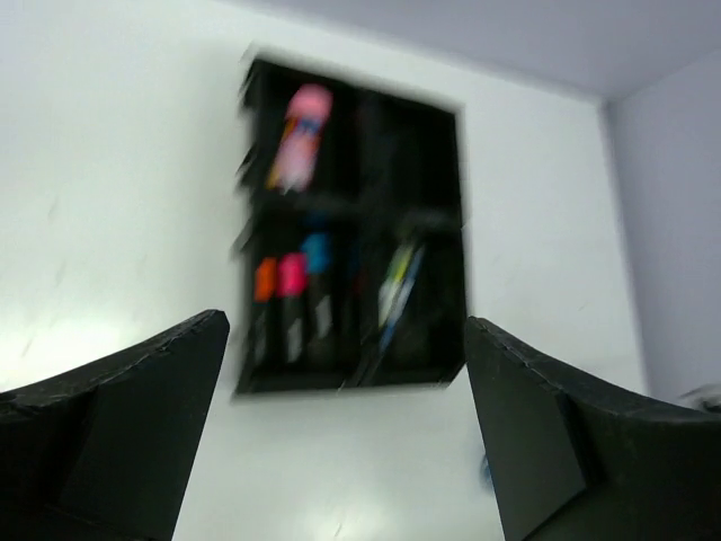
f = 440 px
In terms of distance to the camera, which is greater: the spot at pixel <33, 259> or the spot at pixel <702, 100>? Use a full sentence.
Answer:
Of the spot at pixel <33, 259> and the spot at pixel <702, 100>, the one sitting further away is the spot at pixel <702, 100>.
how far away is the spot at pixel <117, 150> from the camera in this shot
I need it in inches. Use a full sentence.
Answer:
The spot at pixel <117, 150> is at a depth of 16.7 inches.
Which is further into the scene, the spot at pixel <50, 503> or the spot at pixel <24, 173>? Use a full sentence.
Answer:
Between the spot at pixel <24, 173> and the spot at pixel <50, 503>, the one that lies farther from the camera is the spot at pixel <24, 173>.
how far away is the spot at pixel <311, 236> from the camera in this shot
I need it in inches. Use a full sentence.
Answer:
The estimated depth of the spot at pixel <311, 236> from the camera is 18.8 inches.
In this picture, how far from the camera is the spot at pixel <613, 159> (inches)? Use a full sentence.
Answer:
The camera depth at the spot at pixel <613, 159> is 31.8 inches.
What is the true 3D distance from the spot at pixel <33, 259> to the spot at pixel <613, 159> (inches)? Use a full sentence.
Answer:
A straight line from the spot at pixel <33, 259> to the spot at pixel <613, 159> would be 34.9 inches long.
